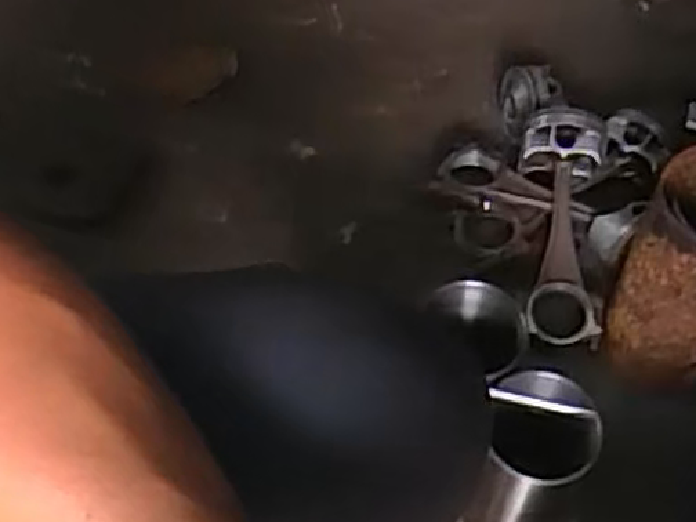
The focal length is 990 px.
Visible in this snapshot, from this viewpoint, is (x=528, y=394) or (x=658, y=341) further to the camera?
(x=658, y=341)

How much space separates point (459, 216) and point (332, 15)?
0.997 feet

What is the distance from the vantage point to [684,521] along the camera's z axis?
27.50 inches

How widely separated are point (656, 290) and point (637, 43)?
40.4 cm

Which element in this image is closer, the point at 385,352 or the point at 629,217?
the point at 385,352

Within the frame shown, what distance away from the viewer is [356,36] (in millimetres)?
1043

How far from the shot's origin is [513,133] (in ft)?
2.938

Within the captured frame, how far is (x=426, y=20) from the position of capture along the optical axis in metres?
1.027

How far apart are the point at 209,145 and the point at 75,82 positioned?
165mm

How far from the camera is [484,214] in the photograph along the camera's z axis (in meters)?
0.864

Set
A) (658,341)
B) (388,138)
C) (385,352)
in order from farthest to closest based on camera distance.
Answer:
(388,138) → (658,341) → (385,352)

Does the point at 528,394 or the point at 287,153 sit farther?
the point at 287,153

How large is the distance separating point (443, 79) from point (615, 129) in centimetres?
20.7

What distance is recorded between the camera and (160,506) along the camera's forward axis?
0.863 ft

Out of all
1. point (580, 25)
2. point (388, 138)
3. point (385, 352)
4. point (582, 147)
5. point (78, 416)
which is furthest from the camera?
point (580, 25)

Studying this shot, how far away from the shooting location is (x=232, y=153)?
3.141ft

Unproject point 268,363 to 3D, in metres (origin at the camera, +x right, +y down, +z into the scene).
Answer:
(-0.027, 0.034, 0.331)

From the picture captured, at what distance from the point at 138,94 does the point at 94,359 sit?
2.411 feet

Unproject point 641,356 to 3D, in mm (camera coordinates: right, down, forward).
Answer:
(226, 74, 761)

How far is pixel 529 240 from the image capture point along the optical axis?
2.788 feet

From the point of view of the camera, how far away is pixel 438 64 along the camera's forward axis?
1008 mm

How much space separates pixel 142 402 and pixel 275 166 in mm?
659

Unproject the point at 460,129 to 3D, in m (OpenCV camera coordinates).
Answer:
(0.108, -0.126, 0.945)
